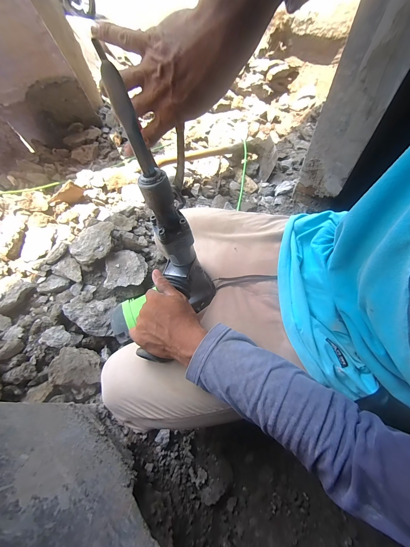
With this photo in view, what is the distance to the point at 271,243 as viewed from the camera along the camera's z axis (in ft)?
1.546

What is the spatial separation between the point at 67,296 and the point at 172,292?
1.336 feet

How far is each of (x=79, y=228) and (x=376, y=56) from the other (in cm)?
82.8

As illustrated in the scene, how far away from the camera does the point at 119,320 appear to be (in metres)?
0.506

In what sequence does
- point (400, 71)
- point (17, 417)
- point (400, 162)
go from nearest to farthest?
point (400, 162) → point (17, 417) → point (400, 71)

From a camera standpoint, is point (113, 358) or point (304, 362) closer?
point (304, 362)

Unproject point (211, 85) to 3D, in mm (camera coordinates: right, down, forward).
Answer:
(6, -197, 242)

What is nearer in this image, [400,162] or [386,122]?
[400,162]

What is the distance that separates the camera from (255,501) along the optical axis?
0.512m

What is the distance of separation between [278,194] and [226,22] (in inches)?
32.00

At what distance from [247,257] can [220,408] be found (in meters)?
0.281

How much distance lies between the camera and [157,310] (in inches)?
13.68

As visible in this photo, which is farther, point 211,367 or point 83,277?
point 83,277

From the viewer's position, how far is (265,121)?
4.042ft

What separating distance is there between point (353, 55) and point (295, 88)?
47.01 inches

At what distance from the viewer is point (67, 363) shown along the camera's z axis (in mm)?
552

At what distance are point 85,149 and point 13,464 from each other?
1.333 meters

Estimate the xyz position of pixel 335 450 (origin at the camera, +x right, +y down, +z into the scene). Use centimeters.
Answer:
(15.4, 20.9, 27.2)

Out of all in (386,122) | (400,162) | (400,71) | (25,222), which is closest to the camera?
(400,162)

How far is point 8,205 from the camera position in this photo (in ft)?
2.734

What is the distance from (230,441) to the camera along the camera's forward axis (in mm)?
584

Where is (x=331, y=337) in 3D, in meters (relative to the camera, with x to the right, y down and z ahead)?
(0.200, 0.101, 0.367)

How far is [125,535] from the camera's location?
304 mm
